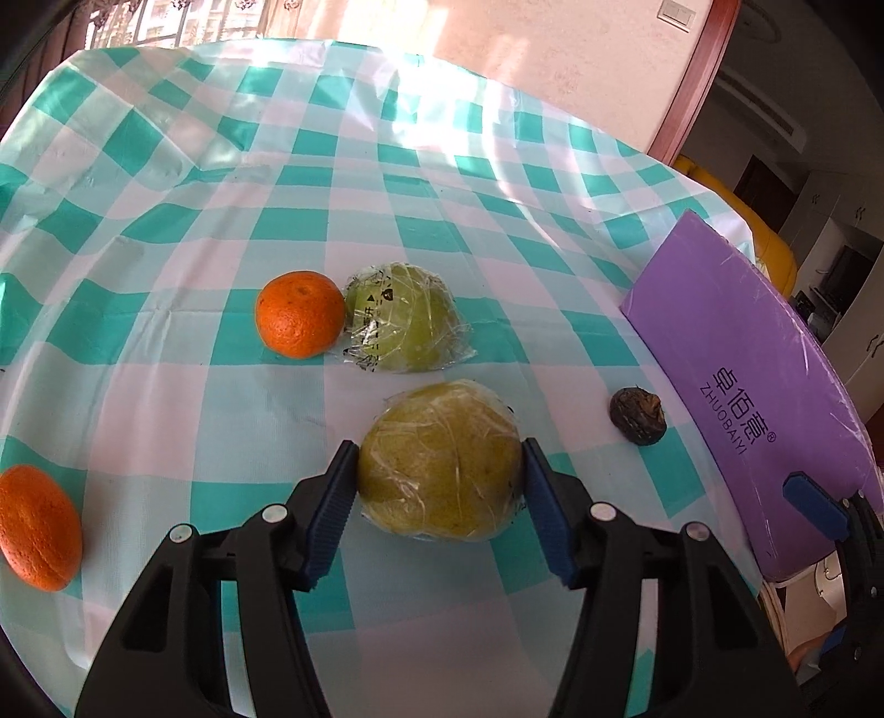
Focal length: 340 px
### To stop the yellow-green fruit near x=440, y=459 from being pushed sideways into the dark fruit near x=636, y=412, which side of the yellow-green fruit near x=440, y=459 should a stopper go on, left or right, as the camera sees it?
right

### If the image were flipped so that up becomes down, which side of the yellow-green fruit near x=440, y=459 would the dark fruit near x=636, y=412 be on, right or left?
right

### When the purple box near x=679, y=297 is dragged toward the photo's centre, which side of it leads, left or right?
left

### Would it be incorrect to say the yellow-green fruit near x=440, y=459 sits farther from the lens than the dark fruit near x=636, y=412?
yes

### Facing the same way as the lens, would the purple box near x=679, y=297 be off to your left or right?
right

### Dragging the orange fruit near x=299, y=310 to the right in the image: away from the centre or toward the centre?
toward the centre

